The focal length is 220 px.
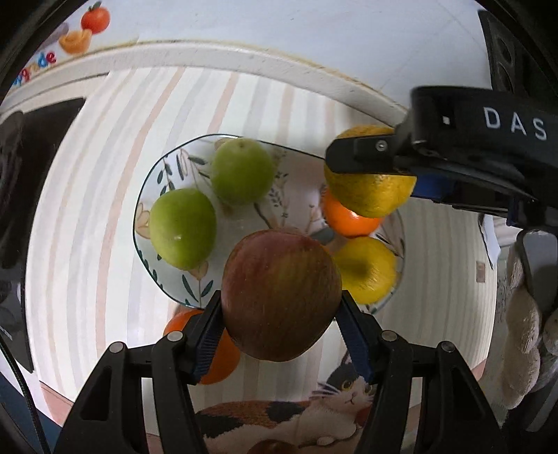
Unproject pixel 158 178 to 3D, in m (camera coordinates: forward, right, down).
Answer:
(0.163, -0.108, -0.052)

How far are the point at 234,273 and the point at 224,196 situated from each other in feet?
0.31

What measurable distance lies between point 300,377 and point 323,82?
1.220 ft

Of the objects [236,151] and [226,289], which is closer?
[226,289]

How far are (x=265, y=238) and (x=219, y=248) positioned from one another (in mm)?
101

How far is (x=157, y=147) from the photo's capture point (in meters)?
0.19

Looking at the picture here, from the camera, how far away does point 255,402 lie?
172mm

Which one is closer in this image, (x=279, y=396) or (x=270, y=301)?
(x=270, y=301)

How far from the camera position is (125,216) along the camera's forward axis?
169 mm

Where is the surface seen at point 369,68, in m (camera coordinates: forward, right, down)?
(0.207, 0.123, -0.234)

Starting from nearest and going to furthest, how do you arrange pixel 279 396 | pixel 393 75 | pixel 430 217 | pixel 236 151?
pixel 236 151 < pixel 279 396 < pixel 393 75 < pixel 430 217

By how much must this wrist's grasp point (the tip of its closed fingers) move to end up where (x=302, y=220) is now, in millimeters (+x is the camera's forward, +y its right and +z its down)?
(82, 22, -51)

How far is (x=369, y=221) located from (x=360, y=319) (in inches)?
4.67

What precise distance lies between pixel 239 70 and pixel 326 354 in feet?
1.23

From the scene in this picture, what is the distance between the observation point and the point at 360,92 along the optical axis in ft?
0.81

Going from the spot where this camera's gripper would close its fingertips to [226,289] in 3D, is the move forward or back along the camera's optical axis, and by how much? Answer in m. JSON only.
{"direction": "back", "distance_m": 0.041}

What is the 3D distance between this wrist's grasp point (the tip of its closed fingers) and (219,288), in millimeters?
68

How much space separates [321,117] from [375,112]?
0.11 meters

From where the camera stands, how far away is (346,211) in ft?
0.59

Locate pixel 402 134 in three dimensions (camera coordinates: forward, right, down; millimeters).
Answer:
(64, 46, -39)

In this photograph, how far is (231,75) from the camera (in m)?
0.23

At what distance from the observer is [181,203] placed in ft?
0.44

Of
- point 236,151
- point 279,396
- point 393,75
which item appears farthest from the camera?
point 393,75

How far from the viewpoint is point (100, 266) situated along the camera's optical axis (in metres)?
0.15

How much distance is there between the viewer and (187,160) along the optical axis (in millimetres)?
177

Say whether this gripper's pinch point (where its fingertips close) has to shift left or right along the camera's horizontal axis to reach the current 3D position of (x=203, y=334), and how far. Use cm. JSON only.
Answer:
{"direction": "left", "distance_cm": 3.1}

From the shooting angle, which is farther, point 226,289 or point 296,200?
point 296,200
